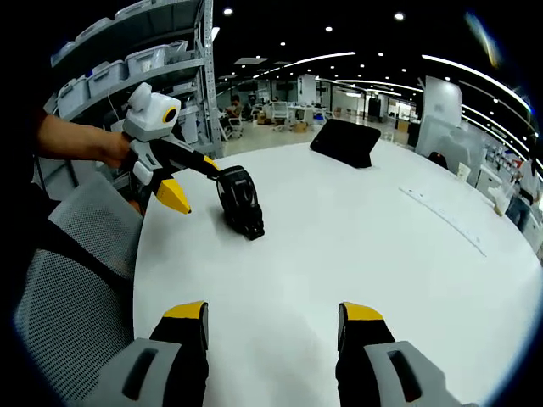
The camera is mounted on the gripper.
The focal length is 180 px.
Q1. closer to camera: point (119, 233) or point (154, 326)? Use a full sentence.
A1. Out of point (119, 233) and point (154, 326), closest to the camera is point (154, 326).

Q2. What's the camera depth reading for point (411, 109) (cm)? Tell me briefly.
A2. By my estimate, point (411, 109) is 347 cm from the camera.

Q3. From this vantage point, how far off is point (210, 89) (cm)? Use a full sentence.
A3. Relative to the camera, point (210, 89) sits at a depth of 75 cm.

